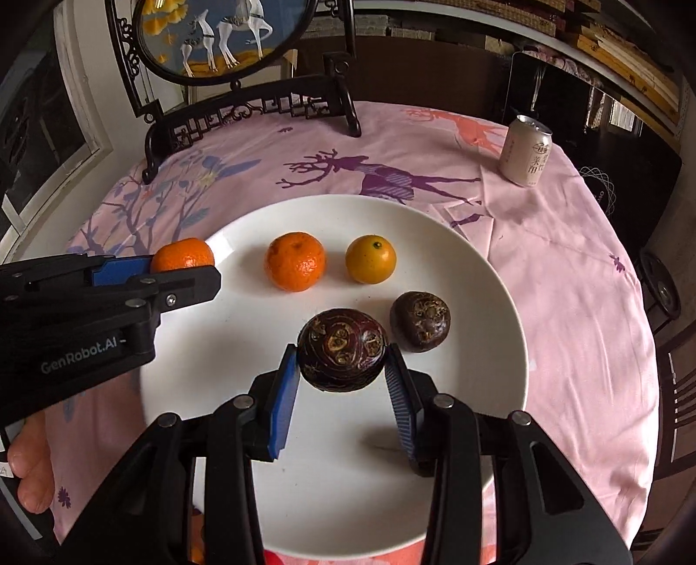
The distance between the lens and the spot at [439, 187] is 27 cm.
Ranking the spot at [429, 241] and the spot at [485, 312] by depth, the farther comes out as the spot at [429, 241].
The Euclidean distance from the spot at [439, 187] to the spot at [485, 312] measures 17 cm.
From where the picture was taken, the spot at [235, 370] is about 17 cm away.
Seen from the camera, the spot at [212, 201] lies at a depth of 28 cm.
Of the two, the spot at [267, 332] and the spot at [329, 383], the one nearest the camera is the spot at [329, 383].
